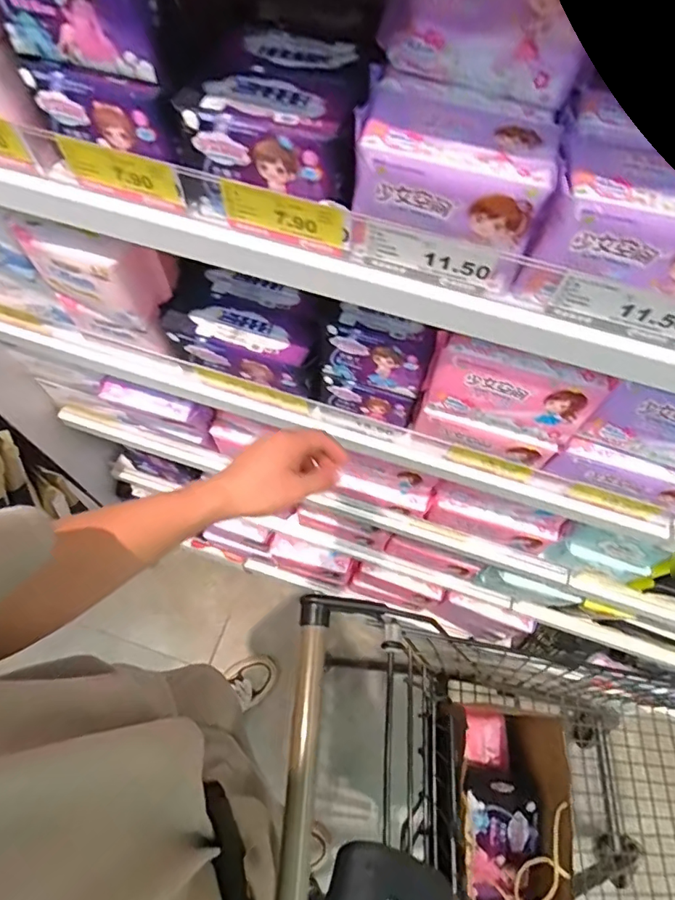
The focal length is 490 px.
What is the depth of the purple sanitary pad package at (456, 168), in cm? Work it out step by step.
Edge pixels: (356, 134), (555, 188)
True size ≈ 13.6 cm
Apparent size = √((555 - 356)² + (188 - 134)²) = 206 px
Depth = focal length × true size / apparent size = 490 × 13.6 / 206 = 32.3 cm
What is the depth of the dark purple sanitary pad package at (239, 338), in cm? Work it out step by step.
Edge pixels: (162, 309), (318, 358)
True size ≈ 18.2 cm
Apparent size = √((318 - 162)² + (358 - 309)²) = 164 px
Depth = focal length × true size / apparent size = 490 × 18.2 / 164 = 54.4 cm
